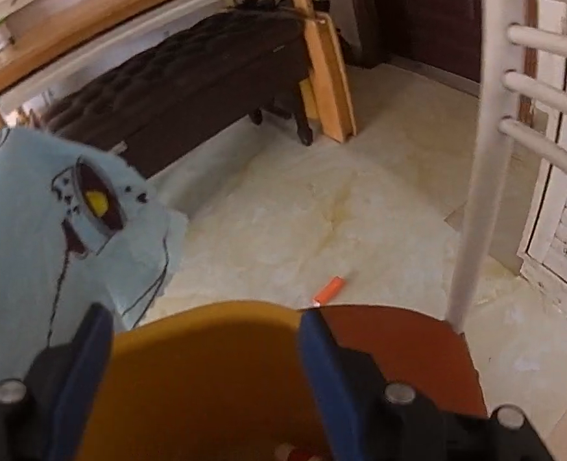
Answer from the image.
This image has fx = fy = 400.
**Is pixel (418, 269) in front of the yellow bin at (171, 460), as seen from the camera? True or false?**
False

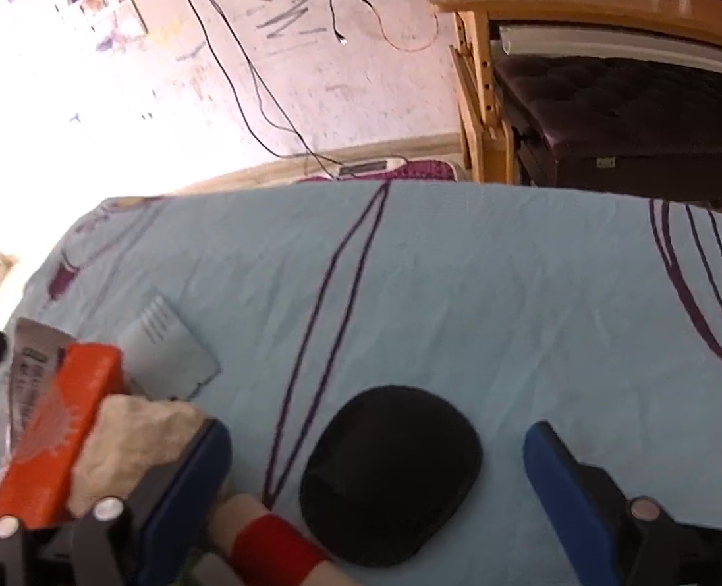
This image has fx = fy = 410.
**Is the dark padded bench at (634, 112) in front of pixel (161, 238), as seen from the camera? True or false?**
False

